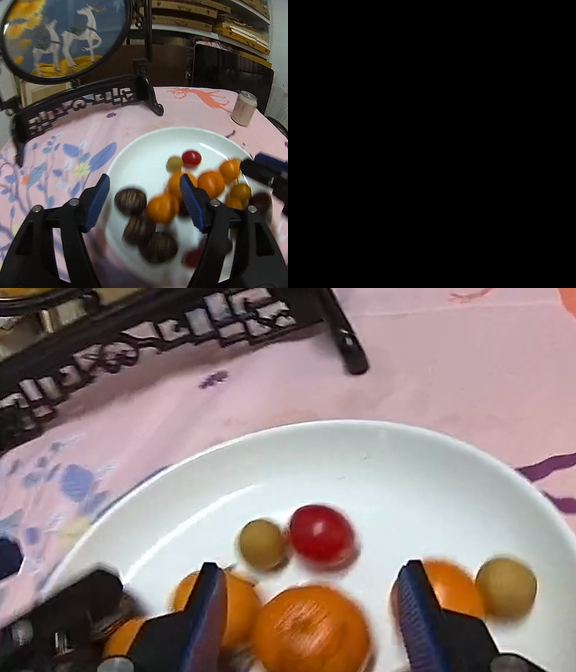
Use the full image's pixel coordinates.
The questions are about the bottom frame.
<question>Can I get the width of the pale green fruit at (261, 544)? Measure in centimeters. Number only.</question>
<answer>2.5</answer>
